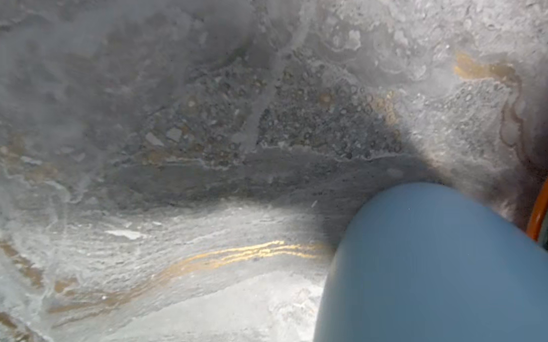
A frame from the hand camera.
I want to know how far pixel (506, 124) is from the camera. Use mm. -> I'd say 127 mm.
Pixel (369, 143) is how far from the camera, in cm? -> 12.8 cm.
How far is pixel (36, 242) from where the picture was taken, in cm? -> 13.9 cm, roughly.
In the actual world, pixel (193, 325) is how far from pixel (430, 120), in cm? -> I get 13.2 cm.
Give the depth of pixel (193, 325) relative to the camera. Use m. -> It's roughly 0.157 m from the lens.
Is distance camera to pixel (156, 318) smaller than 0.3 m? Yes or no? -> yes
